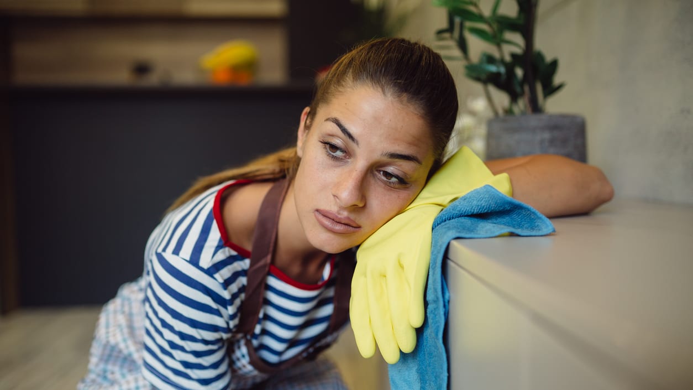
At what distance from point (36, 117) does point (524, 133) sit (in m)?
2.10

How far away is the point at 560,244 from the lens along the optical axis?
45 cm

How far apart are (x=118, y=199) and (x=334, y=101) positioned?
72.6 inches

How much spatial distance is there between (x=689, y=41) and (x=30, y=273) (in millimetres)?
2477

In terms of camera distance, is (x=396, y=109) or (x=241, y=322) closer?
(x=396, y=109)

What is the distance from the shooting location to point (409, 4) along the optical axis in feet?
9.47

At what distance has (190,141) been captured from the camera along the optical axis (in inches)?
87.1

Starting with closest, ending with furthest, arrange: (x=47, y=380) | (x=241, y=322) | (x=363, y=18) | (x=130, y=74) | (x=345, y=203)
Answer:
1. (x=345, y=203)
2. (x=241, y=322)
3. (x=47, y=380)
4. (x=363, y=18)
5. (x=130, y=74)

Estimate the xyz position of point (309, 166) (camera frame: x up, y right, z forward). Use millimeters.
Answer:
(38, -50, 651)

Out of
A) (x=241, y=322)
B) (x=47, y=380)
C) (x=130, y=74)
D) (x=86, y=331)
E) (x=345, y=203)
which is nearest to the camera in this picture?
(x=345, y=203)

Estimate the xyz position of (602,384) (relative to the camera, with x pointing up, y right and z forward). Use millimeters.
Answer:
(-95, 129, 246)

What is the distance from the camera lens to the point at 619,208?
79 cm

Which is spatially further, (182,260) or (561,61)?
(561,61)

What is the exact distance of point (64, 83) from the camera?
2.11 metres

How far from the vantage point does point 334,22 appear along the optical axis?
102 inches

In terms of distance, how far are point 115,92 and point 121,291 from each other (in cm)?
136

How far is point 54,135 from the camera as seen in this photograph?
2.13 metres

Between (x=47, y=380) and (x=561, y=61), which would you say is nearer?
(x=561, y=61)

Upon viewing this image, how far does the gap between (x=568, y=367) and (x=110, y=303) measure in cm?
98

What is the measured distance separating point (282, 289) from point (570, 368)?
22.6 inches

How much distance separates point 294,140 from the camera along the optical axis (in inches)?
40.9

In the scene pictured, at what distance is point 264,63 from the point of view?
3543 millimetres

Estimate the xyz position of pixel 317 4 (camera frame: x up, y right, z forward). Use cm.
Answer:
(100, -15, 257)
